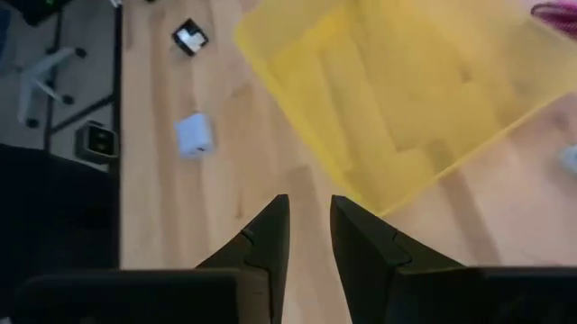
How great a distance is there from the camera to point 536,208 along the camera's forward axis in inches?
8.90

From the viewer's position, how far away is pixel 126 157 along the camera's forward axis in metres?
0.428

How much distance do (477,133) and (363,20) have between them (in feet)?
0.580

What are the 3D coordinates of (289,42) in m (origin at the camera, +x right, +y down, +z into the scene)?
(0.004, -0.147, 0.366)

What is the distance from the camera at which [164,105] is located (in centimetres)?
42.8

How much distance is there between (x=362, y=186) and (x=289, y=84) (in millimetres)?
151

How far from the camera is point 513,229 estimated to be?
228 millimetres

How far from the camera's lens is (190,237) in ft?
1.094

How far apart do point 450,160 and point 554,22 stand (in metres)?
0.147

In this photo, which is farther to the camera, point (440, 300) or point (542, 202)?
point (542, 202)

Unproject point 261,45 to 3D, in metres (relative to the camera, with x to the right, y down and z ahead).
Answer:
(-0.030, -0.138, 0.352)

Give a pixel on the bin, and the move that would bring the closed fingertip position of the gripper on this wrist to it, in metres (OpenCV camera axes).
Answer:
[407, 99], offset (0.109, -0.079, 0.181)

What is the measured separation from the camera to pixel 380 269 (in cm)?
6.2

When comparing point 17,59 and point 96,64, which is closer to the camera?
point 96,64

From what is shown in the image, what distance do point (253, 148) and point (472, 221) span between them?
22.8cm

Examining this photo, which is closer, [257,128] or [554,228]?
[554,228]

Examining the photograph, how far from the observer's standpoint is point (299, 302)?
0.264m

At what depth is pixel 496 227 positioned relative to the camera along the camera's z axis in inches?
9.16
